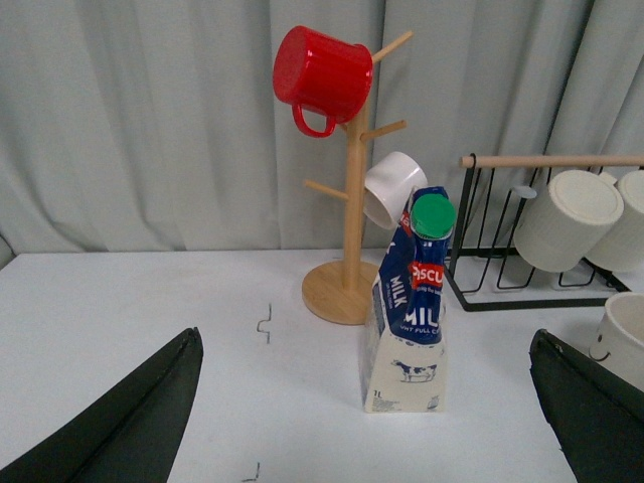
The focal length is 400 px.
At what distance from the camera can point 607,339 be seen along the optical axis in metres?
0.365

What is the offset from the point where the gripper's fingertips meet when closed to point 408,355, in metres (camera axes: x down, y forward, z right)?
(0.062, 0.210, 0.057)

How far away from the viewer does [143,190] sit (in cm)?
54.4

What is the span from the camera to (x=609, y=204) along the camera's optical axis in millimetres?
415

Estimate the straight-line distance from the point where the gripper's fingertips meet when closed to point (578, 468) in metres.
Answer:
0.055

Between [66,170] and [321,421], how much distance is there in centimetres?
45.0

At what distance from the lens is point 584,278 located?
55.5 cm

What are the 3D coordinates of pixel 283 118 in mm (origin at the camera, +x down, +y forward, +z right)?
(-155, 479, -47)

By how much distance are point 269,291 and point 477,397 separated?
0.282 meters

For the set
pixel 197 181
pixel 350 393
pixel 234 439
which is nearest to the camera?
pixel 234 439

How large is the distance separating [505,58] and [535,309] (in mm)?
309

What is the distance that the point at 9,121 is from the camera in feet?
1.585

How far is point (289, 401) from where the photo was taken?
388 millimetres

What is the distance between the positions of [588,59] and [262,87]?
1.246 ft

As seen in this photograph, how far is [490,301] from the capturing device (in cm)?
51.5

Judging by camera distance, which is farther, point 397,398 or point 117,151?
point 117,151

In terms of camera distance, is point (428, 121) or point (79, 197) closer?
point (428, 121)

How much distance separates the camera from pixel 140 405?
72mm

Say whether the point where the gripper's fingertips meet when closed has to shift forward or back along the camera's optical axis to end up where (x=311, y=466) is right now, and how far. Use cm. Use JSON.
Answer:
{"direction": "forward", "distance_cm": 23.0}

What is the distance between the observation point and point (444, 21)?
431 millimetres

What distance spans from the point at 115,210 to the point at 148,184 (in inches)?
2.59

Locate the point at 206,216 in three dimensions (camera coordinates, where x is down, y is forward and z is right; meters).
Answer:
(-0.044, 0.568, -0.163)

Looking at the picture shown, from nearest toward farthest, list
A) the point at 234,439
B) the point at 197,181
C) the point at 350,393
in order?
the point at 234,439 → the point at 350,393 → the point at 197,181

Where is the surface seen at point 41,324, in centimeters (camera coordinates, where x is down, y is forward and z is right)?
(9.3, 48.4, -34.2)

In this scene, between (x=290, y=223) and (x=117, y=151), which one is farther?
(x=290, y=223)

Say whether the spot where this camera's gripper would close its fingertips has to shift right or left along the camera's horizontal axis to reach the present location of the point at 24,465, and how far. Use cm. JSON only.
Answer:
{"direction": "left", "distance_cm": 5.3}

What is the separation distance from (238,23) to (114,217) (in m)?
0.315
